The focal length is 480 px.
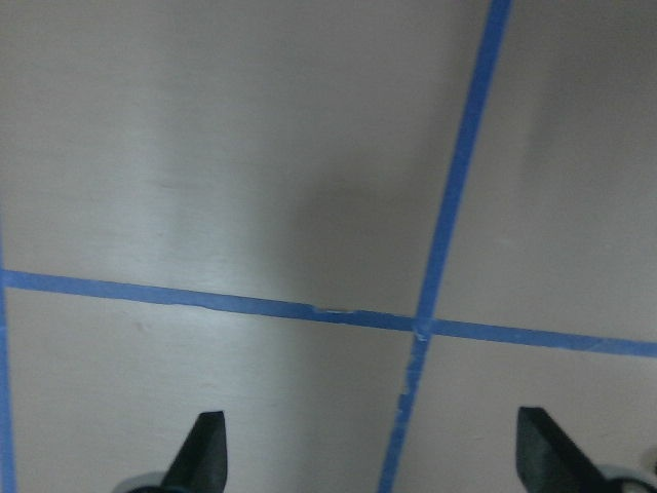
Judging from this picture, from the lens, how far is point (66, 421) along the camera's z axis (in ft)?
0.96

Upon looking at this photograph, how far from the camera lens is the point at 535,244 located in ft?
0.86

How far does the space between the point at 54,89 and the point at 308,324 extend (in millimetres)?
177

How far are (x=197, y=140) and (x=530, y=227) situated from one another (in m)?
0.18

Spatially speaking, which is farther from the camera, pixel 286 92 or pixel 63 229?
pixel 63 229

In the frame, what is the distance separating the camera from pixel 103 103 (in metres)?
0.23

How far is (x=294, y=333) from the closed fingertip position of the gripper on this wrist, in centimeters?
12.0

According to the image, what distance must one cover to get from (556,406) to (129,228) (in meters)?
0.27

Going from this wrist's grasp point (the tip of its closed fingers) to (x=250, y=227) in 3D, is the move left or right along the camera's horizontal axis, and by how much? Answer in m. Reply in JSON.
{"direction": "left", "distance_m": 0.055}

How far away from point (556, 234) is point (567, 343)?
0.07 metres

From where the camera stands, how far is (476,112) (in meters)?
0.24

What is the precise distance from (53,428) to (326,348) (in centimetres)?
17.8

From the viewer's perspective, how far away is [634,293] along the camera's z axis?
27.0cm

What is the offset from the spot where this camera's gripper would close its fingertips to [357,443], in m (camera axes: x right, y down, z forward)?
(0.004, 0.065, 0.140)

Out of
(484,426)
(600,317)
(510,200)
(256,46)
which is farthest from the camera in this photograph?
(484,426)

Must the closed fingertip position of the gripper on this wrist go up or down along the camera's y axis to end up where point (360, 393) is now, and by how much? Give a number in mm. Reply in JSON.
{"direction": "down", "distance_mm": 31}

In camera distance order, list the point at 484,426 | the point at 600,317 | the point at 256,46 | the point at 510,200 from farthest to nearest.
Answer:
the point at 484,426 > the point at 600,317 > the point at 510,200 > the point at 256,46

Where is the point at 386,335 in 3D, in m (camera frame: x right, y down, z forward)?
(0.032, 0.051, 0.277)

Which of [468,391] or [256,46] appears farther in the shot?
[468,391]

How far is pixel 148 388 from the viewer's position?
28.6 centimetres

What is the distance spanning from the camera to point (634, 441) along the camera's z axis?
30.3 centimetres

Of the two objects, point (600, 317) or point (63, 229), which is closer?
point (63, 229)

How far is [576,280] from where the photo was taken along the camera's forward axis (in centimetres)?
26.8

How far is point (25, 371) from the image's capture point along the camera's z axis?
0.921 feet

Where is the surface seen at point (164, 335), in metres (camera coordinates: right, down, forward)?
(-0.096, 0.050, 0.275)

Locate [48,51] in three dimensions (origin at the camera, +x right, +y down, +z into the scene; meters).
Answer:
(-0.135, -0.094, 0.227)

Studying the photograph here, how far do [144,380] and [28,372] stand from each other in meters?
0.07
